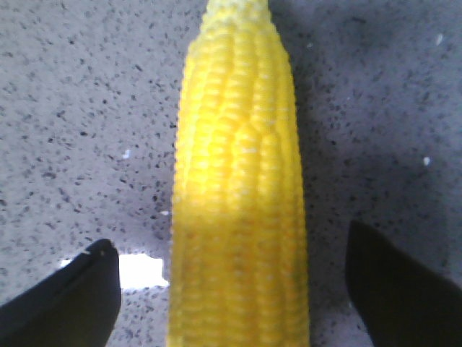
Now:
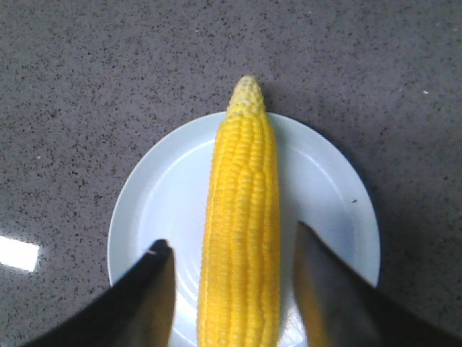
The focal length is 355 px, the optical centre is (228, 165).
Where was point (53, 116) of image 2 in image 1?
out of view
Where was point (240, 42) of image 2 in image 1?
out of view
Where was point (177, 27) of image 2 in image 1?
out of view
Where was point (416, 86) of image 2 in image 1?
out of view
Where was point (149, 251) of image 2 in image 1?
on the gripper
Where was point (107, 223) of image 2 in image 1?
out of view
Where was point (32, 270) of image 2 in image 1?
out of view
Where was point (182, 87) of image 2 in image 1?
out of view
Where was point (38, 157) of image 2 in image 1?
out of view
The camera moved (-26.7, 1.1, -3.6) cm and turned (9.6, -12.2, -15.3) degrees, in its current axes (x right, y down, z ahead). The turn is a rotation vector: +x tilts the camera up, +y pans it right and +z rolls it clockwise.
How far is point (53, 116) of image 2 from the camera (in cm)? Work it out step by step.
Same point in image 1: out of view, so can't triangulate
Depth ≈ 32.3 cm
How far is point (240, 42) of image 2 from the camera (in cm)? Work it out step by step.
Same point in image 1: out of view, so can't triangulate
Depth ≈ 29.2 cm
